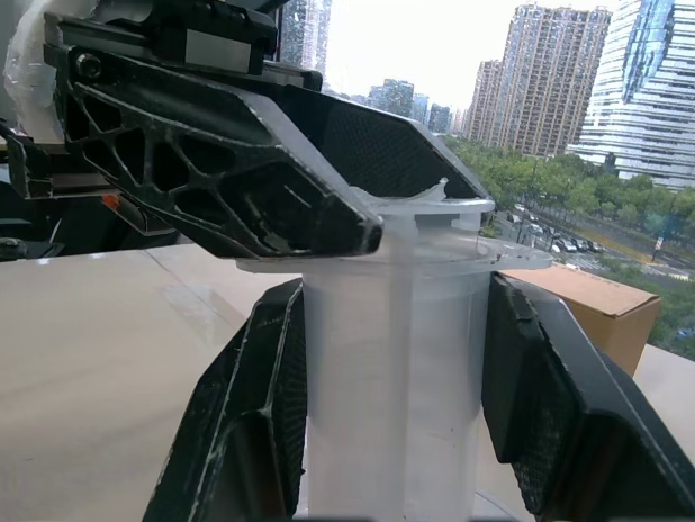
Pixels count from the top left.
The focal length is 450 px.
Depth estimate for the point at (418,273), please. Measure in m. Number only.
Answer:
0.077
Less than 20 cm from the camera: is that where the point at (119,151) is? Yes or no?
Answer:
yes
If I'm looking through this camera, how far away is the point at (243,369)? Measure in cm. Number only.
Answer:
6.8
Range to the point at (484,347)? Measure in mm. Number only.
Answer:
87
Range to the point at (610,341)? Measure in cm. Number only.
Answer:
32.8
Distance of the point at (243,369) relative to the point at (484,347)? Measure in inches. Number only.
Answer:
1.9
